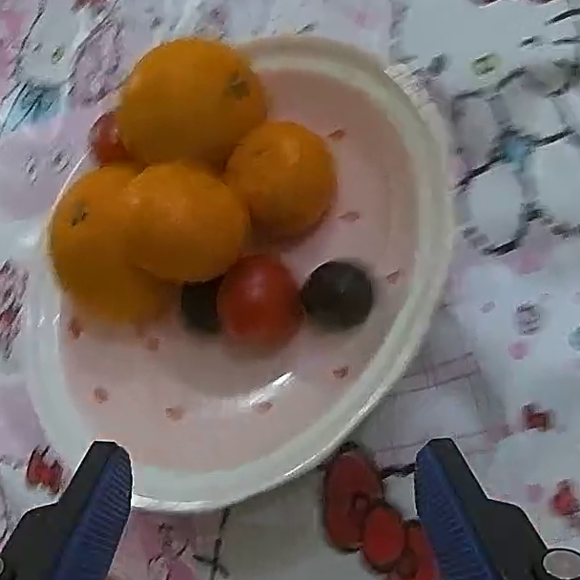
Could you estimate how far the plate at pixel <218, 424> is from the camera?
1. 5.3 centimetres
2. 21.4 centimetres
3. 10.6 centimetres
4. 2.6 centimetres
2

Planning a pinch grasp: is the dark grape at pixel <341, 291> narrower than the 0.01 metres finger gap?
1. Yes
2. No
2

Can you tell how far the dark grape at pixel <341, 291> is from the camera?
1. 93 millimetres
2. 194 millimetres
2

